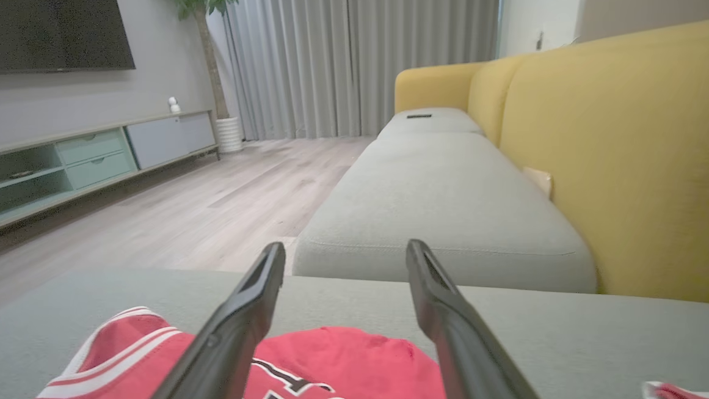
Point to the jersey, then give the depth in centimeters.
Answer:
[347,354], 25.2 centimeters

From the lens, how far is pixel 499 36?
2.991m

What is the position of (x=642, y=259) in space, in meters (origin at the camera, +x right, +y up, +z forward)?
(0.439, -0.092, 0.453)

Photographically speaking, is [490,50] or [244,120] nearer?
[490,50]

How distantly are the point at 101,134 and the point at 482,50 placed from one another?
340.3 centimetres

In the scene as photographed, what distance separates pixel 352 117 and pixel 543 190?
3.120m

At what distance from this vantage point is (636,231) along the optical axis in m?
0.465

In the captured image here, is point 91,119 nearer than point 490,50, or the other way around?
point 91,119

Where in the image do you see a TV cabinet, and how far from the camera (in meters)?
[73,159], 1.728 meters

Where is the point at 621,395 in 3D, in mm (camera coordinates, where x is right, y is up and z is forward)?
(213, -155, 224)

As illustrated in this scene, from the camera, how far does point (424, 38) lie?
329.5cm

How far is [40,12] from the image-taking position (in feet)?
5.724

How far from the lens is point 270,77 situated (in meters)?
3.769

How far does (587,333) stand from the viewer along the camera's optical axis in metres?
0.292

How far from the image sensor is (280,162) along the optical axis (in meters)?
2.755

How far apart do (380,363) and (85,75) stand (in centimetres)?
289.9

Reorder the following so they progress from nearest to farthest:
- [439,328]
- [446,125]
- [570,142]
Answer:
1. [439,328]
2. [570,142]
3. [446,125]

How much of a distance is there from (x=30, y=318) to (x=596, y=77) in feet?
3.464

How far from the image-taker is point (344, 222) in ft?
2.059
